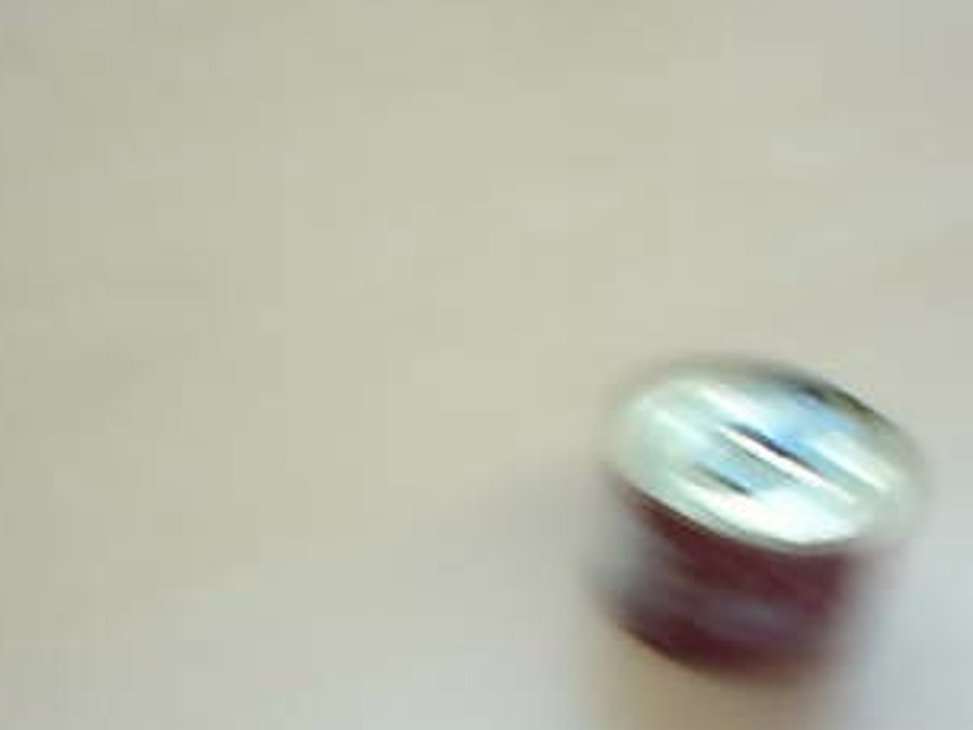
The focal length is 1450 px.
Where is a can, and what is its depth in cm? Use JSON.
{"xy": [760, 488], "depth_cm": 26.8}
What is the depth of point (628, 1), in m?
0.57
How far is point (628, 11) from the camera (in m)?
0.56
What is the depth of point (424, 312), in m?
0.39
